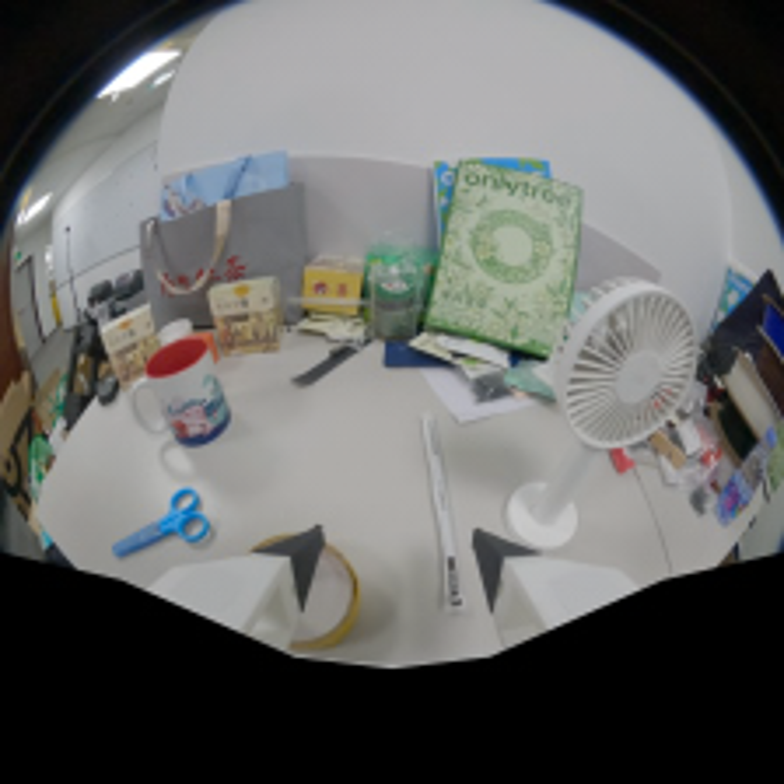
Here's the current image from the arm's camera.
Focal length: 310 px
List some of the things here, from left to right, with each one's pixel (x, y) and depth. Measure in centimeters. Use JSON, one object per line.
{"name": "blue scissors", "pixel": [183, 502], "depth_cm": 22.5}
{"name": "white mug", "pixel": [183, 376], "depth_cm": 23.5}
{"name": "gray paper bag", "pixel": [236, 239], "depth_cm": 36.6}
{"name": "yellow box", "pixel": [246, 316], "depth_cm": 38.9}
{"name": "yellow box", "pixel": [327, 278], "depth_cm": 44.4}
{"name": "black knife", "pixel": [337, 355], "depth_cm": 42.6}
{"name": "yellow tape roll", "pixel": [351, 610], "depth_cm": 14.9}
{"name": "green plastic container", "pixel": [393, 288], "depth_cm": 40.9}
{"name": "white pen", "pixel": [439, 484], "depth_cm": 25.7}
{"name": "white paper sheet", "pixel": [453, 390], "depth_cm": 37.8}
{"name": "white desk fan", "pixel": [624, 365], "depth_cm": 12.7}

